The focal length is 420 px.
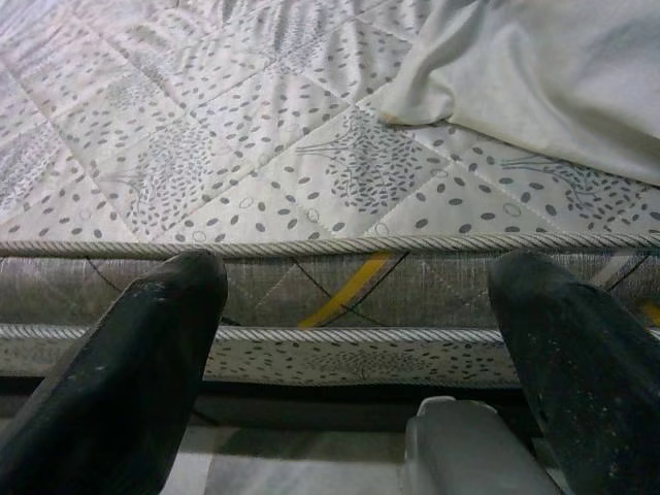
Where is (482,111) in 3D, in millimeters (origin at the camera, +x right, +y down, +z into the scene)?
(105, -99, 299)

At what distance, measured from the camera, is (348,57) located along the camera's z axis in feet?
1.249

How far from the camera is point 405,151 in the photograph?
0.306 metres

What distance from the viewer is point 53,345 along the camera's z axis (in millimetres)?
351

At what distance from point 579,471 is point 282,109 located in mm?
332

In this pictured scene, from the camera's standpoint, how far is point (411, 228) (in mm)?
268

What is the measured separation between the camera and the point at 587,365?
0.065 m

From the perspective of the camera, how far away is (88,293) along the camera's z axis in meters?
0.298

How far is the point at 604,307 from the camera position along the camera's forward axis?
0.226ft

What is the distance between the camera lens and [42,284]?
30.0cm

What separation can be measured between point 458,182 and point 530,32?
0.110m

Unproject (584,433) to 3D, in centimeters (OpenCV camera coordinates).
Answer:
(3.9, 2.9, 6.5)

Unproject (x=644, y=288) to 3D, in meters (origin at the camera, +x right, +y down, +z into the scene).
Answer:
(0.192, 0.024, 0.258)

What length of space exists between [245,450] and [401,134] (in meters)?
0.501

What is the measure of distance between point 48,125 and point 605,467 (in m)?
0.468

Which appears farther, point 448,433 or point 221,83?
point 221,83

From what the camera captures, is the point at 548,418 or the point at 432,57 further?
the point at 432,57

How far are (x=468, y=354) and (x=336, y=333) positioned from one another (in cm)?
11.3

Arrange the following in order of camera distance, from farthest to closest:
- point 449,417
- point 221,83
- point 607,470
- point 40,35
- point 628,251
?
point 40,35 > point 221,83 > point 449,417 > point 628,251 > point 607,470

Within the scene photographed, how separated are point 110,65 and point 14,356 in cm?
30.1

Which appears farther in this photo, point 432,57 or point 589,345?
point 432,57

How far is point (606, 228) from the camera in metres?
0.255

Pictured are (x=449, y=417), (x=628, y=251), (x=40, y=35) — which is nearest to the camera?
(x=628, y=251)
